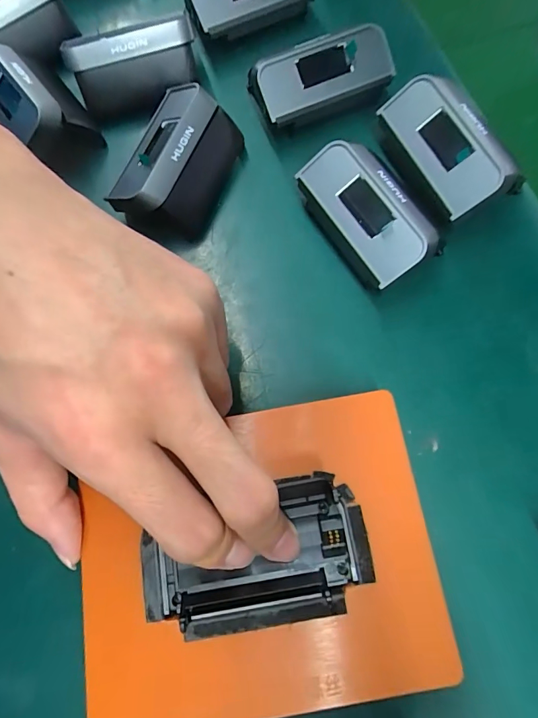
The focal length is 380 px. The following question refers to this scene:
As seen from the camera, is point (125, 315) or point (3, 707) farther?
point (3, 707)

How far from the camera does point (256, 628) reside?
0.478 feet

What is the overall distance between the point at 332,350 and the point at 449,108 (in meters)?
0.131

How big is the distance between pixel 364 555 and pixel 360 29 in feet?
0.846

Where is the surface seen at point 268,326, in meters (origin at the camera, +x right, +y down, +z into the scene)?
(-0.001, -0.017, 0.198)

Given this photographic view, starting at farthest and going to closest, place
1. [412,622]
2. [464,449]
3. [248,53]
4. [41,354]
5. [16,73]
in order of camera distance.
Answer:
[248,53], [16,73], [464,449], [412,622], [41,354]

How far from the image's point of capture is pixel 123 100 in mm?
225

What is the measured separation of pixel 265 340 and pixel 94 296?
0.093 m

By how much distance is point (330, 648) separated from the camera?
0.473ft

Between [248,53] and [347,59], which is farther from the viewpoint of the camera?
[248,53]

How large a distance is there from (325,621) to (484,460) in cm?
9.8

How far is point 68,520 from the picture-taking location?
0.486 ft

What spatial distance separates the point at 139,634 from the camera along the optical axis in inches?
6.04

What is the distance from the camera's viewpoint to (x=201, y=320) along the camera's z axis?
0.131m

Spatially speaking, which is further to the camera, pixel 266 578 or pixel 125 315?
pixel 266 578

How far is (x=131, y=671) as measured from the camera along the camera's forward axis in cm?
14.8

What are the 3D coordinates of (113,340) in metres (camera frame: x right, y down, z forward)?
(-0.047, -0.005, 0.116)

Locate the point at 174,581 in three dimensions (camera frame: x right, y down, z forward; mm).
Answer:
(-37, 88, 152)

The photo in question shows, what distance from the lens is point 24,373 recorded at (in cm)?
11.1

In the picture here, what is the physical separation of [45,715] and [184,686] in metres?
0.063

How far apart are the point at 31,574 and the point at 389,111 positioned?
0.917 ft

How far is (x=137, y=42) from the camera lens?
0.210 m

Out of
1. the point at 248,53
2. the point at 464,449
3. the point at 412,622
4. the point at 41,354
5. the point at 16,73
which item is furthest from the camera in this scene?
the point at 248,53
